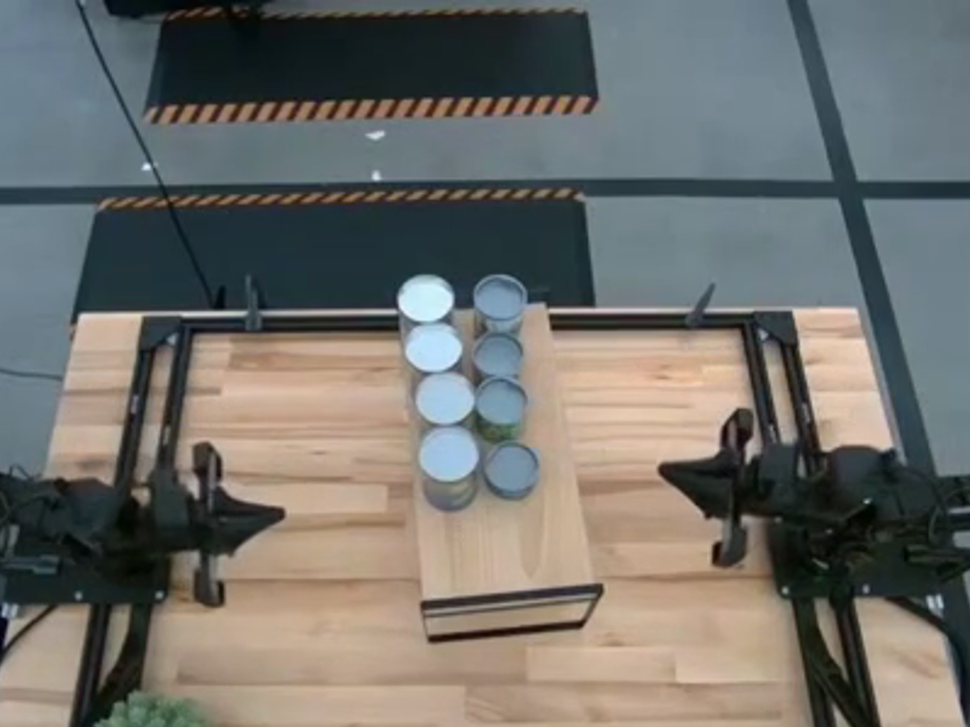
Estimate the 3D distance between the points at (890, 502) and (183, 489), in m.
0.764
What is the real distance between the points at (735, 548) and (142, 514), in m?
0.637
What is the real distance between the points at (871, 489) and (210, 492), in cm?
70.1
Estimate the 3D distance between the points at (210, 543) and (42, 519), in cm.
19.2
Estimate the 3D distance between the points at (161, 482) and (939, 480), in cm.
85.3
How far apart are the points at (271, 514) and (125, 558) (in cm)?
16.5
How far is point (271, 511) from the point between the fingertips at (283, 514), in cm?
1.4
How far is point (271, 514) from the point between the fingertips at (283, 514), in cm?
1.4
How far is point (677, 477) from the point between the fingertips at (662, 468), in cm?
2.0
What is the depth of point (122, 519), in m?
0.812
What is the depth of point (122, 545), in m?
0.840
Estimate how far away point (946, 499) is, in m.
0.860
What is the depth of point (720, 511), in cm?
85.4
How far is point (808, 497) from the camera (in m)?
0.845
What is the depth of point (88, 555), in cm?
89.6
